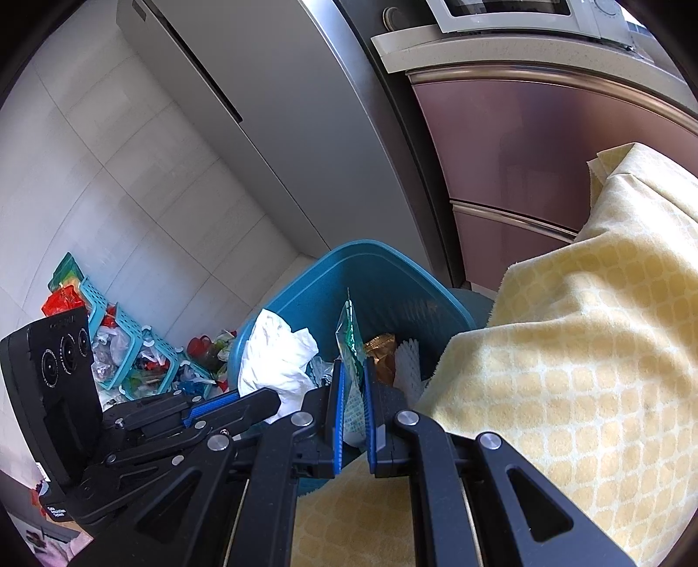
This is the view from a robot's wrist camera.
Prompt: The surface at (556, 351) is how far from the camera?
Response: Maybe 8.2cm.

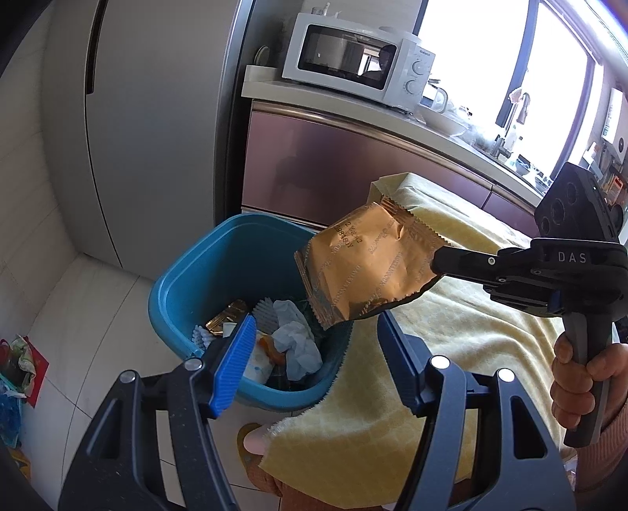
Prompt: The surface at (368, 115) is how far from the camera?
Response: Maybe 50.2cm.

